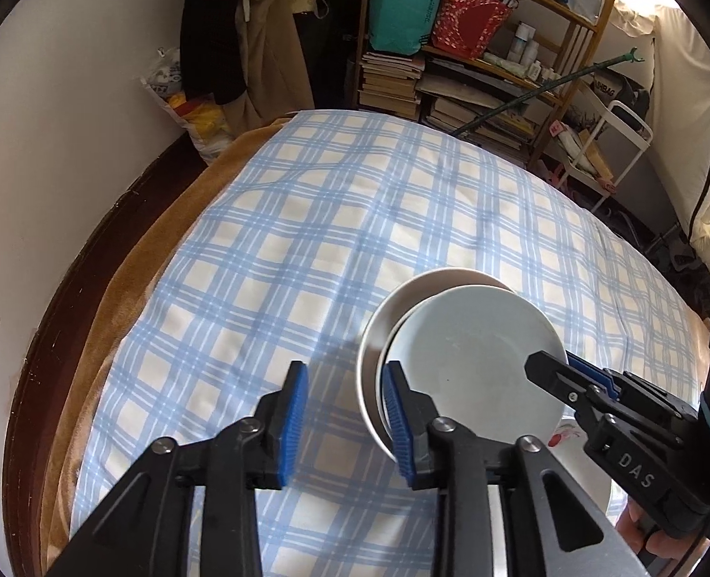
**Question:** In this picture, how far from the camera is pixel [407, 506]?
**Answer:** 17.0 cm

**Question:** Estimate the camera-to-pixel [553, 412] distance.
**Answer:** 13.8 cm

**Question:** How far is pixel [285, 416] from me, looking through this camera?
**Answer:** 8.1 cm

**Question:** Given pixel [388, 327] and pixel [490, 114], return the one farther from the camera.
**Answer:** pixel [490, 114]

